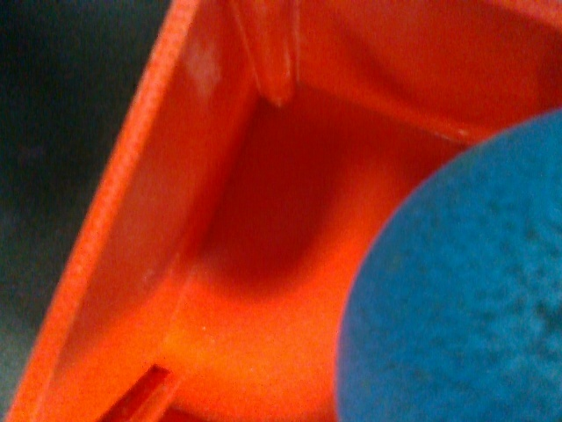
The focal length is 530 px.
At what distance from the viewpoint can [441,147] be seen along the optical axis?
0.467ft

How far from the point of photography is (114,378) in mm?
105

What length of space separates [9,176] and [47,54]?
35 millimetres

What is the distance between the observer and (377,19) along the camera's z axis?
0.279 ft

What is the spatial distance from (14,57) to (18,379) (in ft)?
0.287

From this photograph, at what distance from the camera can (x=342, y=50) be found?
10.5 cm

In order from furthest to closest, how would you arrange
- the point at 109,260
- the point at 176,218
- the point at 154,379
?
the point at 154,379, the point at 176,218, the point at 109,260

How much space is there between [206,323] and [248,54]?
73mm

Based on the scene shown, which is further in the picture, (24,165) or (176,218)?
(24,165)

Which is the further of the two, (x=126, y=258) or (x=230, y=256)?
(x=230, y=256)

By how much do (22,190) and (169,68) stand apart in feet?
0.322

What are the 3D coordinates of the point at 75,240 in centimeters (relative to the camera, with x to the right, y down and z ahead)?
(-5.6, 0.8, 14.6)

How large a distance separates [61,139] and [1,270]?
39 mm

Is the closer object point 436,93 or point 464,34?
point 464,34

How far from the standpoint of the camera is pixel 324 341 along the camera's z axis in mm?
143

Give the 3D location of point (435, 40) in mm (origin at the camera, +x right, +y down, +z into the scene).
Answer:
(24, -27, 85)

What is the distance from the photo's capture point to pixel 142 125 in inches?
2.63

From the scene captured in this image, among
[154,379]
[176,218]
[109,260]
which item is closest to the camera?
[109,260]

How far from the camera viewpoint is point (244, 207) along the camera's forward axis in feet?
0.471

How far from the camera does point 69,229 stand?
146 millimetres

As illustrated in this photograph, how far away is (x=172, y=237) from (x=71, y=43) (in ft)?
0.240

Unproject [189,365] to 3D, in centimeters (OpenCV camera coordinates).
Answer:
(-2.5, 4.1, 14.4)

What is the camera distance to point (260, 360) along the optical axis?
0.144 m
